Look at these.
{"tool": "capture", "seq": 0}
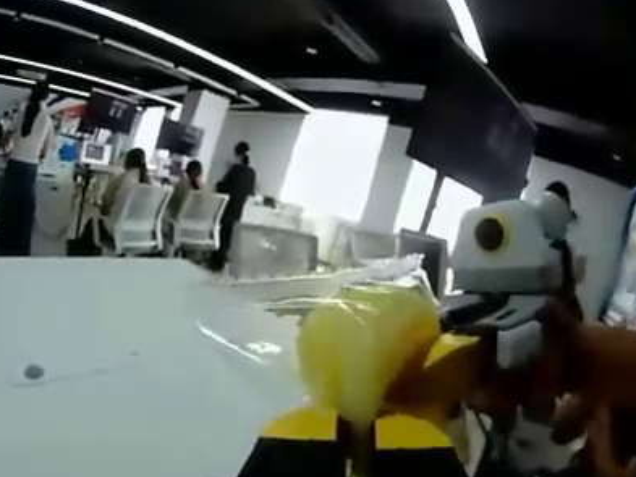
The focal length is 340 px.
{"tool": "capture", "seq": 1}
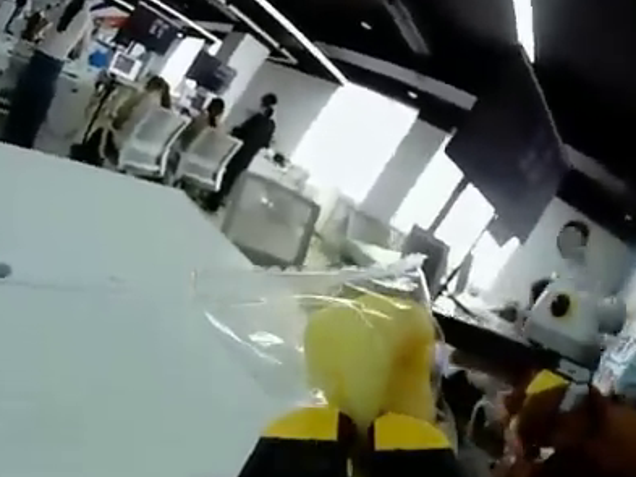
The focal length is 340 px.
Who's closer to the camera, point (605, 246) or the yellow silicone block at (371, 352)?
yellow silicone block at (371, 352)
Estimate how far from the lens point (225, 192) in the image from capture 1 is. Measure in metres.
3.28
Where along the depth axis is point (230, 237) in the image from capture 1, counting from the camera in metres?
1.34
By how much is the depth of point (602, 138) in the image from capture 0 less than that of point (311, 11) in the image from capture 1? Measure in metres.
1.13
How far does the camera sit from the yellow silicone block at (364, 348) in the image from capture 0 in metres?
0.11
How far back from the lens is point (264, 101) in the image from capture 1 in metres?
3.20
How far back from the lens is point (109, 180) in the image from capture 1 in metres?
0.82
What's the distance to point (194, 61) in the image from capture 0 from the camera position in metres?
4.39
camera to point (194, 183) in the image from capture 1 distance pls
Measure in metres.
2.81
